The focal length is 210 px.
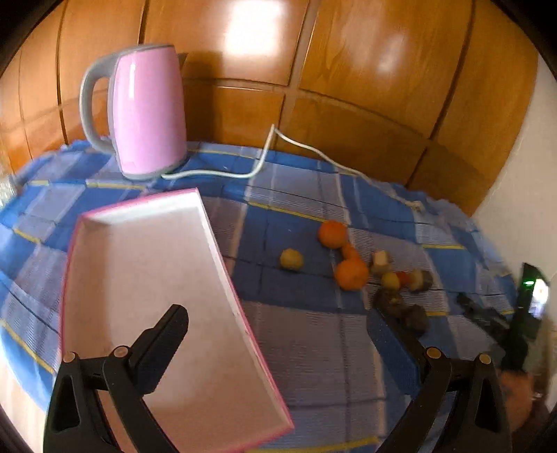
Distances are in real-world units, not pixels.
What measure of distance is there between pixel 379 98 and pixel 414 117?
0.351 feet

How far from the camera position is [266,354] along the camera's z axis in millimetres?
177

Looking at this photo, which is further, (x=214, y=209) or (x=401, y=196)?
(x=401, y=196)

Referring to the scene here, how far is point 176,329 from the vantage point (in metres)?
0.088

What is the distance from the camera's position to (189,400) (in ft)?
0.428

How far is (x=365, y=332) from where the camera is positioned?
0.211 meters

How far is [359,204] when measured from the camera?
0.386m

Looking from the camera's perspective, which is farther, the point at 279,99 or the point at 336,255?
the point at 279,99

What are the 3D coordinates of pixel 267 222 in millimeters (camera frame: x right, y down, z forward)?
(-13, -27, 297)

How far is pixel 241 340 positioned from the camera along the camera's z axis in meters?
0.178

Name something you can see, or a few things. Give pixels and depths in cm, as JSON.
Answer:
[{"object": "tablecloth", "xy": [313, 348], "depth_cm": 19.0}]

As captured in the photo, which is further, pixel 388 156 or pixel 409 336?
pixel 388 156

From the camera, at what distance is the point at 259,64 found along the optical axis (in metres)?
0.328

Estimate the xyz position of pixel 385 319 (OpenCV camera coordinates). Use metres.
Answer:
(0.051, 0.036, 0.086)

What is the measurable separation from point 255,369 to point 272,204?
23.4 centimetres

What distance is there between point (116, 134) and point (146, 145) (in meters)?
0.064

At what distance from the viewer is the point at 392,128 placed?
1.329ft

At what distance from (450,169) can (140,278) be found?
2.475ft
